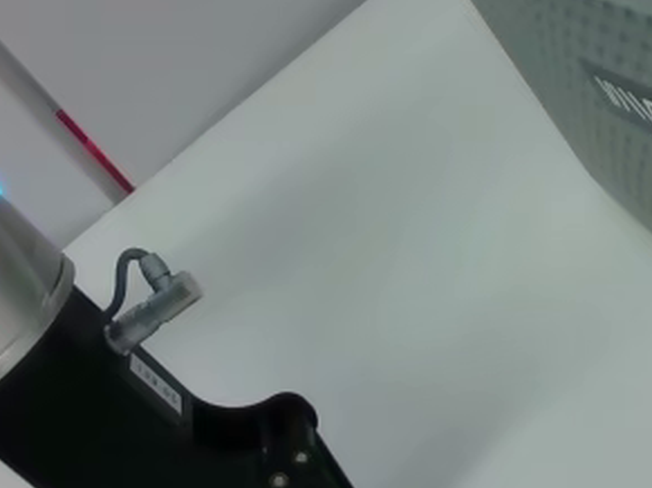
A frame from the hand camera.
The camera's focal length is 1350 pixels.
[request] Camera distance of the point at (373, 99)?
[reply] 70.5 cm
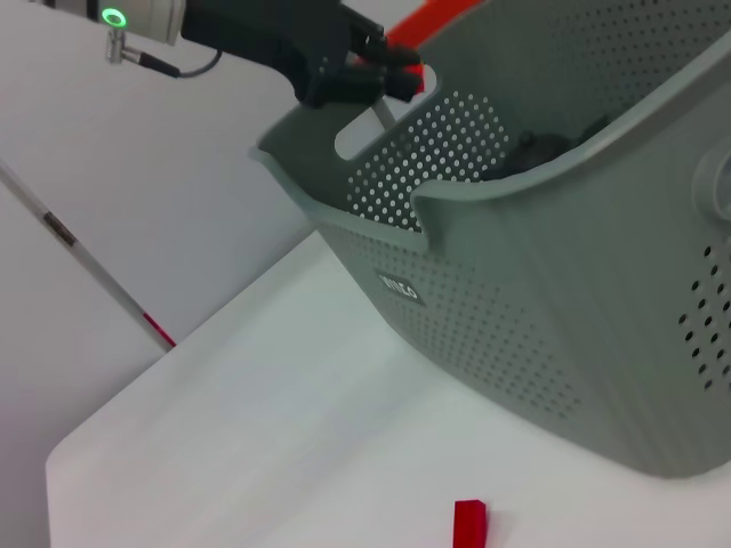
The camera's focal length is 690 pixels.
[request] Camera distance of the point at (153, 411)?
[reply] 73.3 cm
